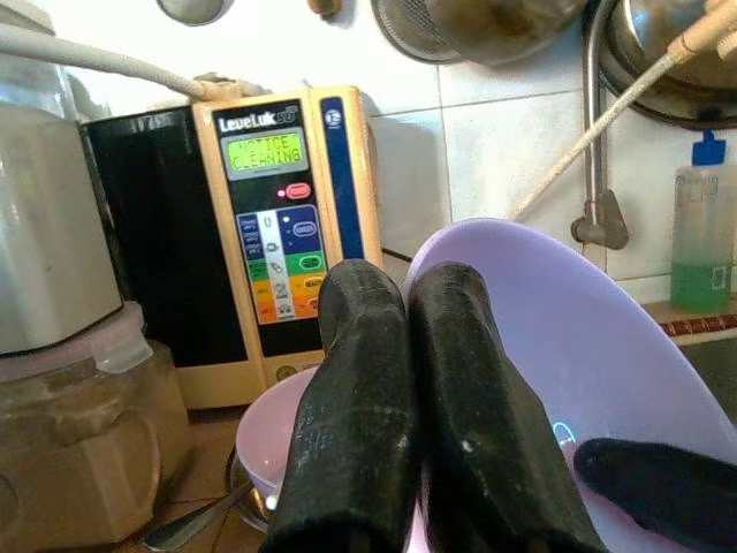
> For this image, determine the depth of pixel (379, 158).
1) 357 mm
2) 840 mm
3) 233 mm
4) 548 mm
4) 548 mm
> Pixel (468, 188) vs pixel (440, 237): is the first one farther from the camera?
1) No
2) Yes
2) Yes
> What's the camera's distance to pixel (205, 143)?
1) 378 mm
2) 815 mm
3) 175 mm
1) 378 mm
